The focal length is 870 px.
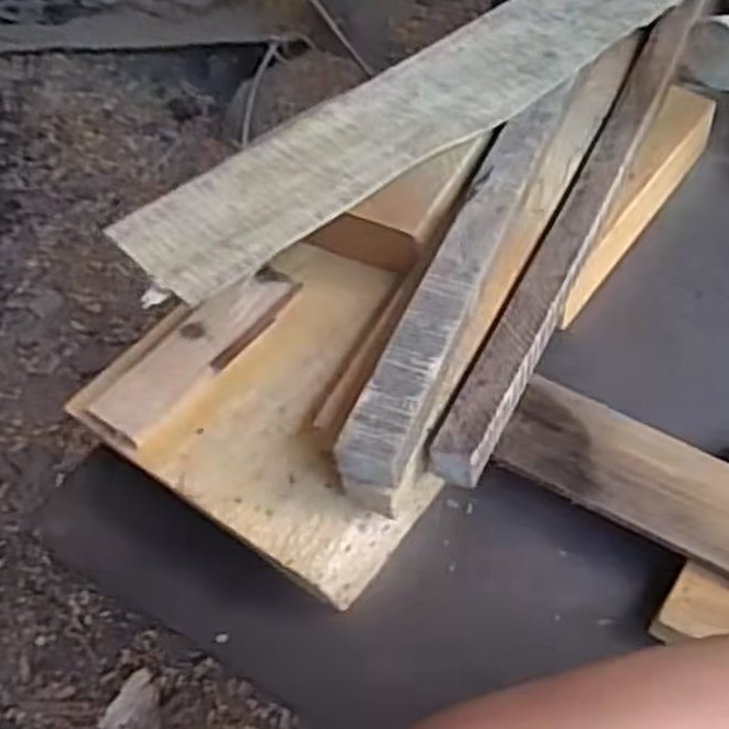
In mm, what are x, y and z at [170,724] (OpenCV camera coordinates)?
(-232, 438, 1083)

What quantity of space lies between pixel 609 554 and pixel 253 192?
0.781ft

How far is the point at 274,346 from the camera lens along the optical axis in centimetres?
43.4

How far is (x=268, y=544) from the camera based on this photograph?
0.38 meters

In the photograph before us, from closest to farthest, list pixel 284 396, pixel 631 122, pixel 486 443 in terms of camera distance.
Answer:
pixel 486 443
pixel 284 396
pixel 631 122

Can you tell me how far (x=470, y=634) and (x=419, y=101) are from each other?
0.27m

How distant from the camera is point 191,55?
1.67 meters

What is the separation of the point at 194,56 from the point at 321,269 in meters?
1.33

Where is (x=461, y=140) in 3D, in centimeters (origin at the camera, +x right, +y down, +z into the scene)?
(5.1, -11.4, 44.4)

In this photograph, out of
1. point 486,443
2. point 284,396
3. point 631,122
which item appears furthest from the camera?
point 631,122

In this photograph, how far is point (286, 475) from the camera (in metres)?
0.39

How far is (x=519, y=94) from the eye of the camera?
18.23 inches

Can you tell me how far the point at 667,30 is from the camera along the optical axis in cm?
49.8

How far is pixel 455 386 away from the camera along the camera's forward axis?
0.39 meters

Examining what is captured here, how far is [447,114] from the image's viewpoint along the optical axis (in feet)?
1.50

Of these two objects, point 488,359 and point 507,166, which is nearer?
point 488,359

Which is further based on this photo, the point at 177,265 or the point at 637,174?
the point at 637,174

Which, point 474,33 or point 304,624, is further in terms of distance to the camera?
point 474,33

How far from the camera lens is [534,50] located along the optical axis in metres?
0.48

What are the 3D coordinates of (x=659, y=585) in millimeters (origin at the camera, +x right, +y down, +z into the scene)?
(130, 97, 366)

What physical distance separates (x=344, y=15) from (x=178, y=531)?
4.034 feet

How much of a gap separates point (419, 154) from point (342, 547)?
0.20 meters

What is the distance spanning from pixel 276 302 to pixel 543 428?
148mm
